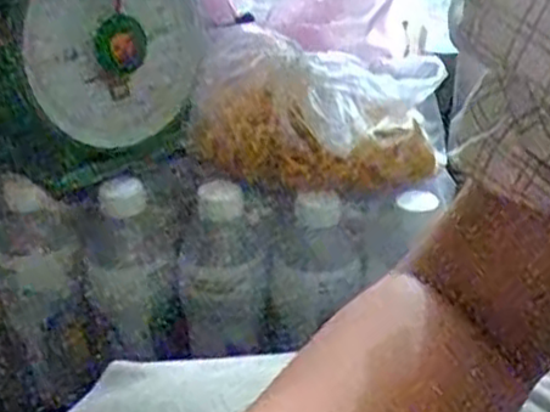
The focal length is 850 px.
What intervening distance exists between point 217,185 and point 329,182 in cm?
7.6

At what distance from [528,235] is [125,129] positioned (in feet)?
1.147

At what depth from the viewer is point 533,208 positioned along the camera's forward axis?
29.7 cm

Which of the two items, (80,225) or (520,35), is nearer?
(520,35)

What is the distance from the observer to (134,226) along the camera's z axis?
0.575 metres

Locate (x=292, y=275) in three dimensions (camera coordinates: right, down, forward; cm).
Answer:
(1.2, 4.6, 56.6)

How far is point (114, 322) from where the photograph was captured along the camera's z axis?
603 mm

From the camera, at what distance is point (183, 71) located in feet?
1.953

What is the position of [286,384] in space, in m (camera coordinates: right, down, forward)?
(0.004, 0.066, 0.316)

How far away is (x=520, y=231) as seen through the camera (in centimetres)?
30.5

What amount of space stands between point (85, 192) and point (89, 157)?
2.9cm

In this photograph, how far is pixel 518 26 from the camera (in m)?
0.259

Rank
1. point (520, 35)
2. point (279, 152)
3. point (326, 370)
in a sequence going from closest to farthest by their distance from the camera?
point (520, 35) < point (326, 370) < point (279, 152)

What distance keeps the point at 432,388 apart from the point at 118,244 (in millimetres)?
309

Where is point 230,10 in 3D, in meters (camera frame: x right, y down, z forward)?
(-0.035, -0.157, 0.686)

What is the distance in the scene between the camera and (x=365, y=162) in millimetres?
552

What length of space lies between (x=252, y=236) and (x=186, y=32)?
15.0 cm

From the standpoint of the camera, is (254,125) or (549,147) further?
(254,125)

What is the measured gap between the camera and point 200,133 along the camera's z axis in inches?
22.99

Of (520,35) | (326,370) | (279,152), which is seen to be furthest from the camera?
(279,152)

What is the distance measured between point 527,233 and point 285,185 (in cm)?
27.0

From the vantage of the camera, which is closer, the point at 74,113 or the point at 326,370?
the point at 326,370

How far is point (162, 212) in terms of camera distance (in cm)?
57.6
